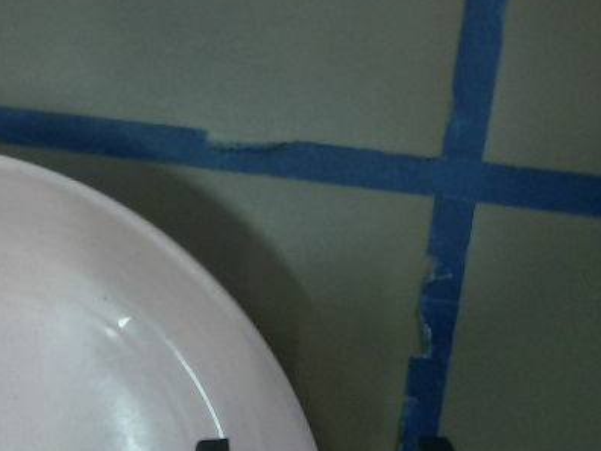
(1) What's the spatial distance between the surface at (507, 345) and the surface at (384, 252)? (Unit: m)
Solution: I'd say 0.039 metres.
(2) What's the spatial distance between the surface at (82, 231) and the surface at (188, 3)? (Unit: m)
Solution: I'd say 0.064 metres.
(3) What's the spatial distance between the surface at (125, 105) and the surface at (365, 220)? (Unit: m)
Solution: I'd say 0.069 metres.
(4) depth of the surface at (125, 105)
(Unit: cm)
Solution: About 18.3 centimetres.
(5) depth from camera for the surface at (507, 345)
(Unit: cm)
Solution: Approximately 18.0 centimetres.
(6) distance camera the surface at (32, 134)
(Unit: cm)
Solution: That's 18.7 centimetres.
